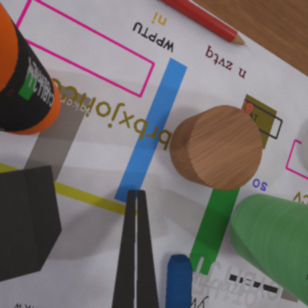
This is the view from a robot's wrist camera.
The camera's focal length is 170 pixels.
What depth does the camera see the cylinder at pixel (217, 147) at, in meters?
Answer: Approx. 0.101 m
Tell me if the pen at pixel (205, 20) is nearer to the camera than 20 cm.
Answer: Yes
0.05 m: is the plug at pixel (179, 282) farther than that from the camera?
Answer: Yes
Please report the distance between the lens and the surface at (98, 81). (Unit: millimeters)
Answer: Approx. 106 mm
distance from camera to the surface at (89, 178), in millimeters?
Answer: Approx. 104 mm
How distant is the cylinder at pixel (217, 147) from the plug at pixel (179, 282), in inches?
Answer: Approx. 3.6 in
